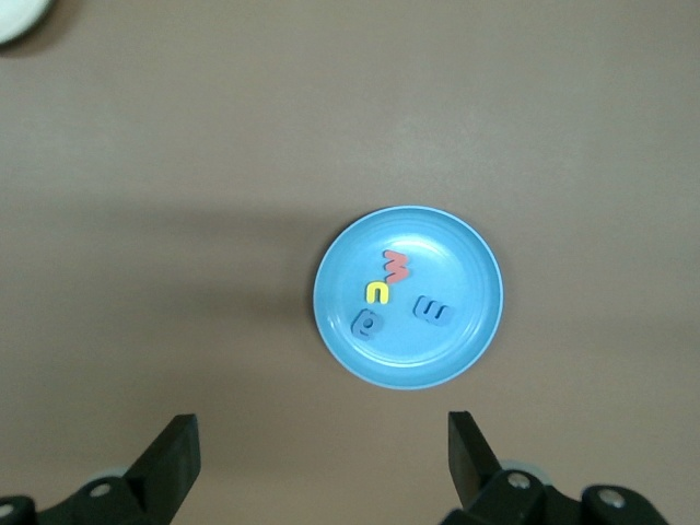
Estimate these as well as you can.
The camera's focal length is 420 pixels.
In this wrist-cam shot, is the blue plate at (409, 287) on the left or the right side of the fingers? Right
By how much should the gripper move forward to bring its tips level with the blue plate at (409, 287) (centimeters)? 29.5 centimeters
